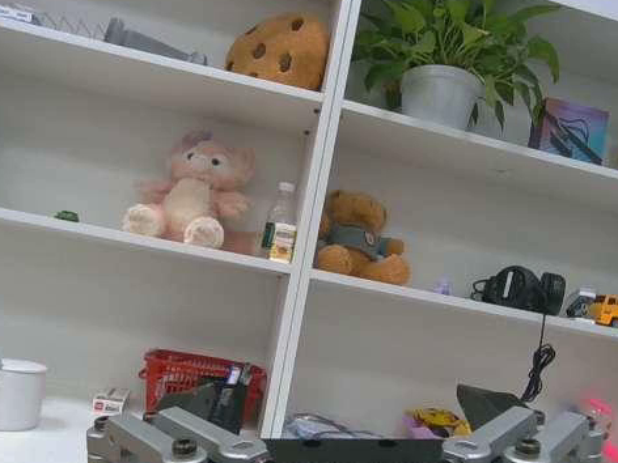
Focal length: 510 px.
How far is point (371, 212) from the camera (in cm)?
114.3
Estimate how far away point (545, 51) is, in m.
1.04
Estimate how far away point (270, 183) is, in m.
1.22
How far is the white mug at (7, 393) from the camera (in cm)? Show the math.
Real span ~ 10.2 cm
Edges: (3, 429), (11, 360)
Span in pixels = sqrt((11 - 3)**2 + (429 - 360)**2) = 69 px
Distance from the camera = focal length * real span / span in pixels = 510 * 10.2 / 69 = 75.4 cm
